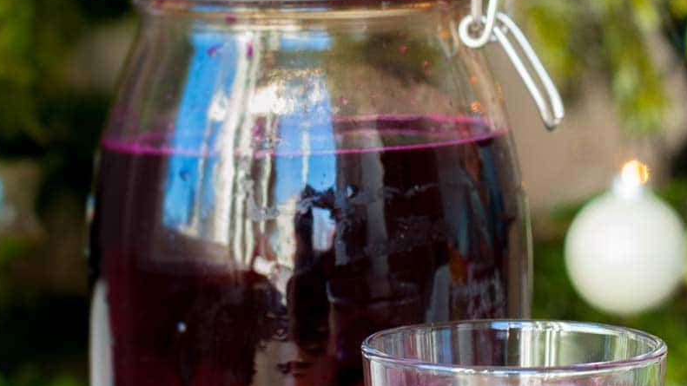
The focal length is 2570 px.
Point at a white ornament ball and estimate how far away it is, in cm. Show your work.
Location: (625, 247)
Edges: (618, 314), (635, 163)
Apparent span = √((635 - 618)² + (314 - 163)²) = 152 px
Actual span ≈ 5.2 cm
Depth = focal length × actual span / apparent span = 2570 × 5.2 / 152 = 87.9 cm
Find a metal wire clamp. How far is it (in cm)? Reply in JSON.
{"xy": [496, 14], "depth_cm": 71.3}
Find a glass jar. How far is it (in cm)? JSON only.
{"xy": [288, 223], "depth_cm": 69.6}
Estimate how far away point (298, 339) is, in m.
0.698
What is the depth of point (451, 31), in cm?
73.5
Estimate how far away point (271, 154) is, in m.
0.700
